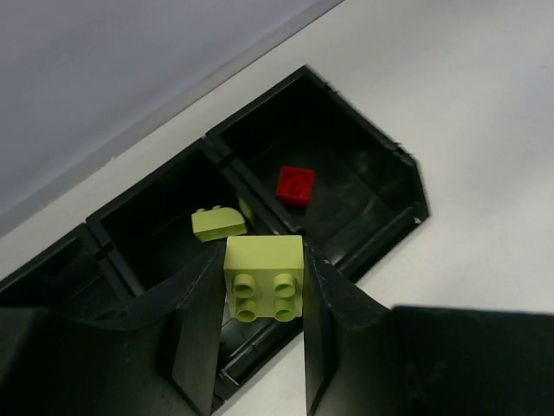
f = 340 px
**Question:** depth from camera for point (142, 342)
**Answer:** Approximately 6 centimetres.

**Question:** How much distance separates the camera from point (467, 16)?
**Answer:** 44 centimetres from the camera.

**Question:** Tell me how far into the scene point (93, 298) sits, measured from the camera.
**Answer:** Approximately 32 centimetres.

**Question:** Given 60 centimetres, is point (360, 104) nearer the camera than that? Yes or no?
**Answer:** yes

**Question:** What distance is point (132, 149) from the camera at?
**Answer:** 39 centimetres or so.

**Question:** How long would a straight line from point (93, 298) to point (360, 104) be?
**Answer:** Somewhere around 35 centimetres.

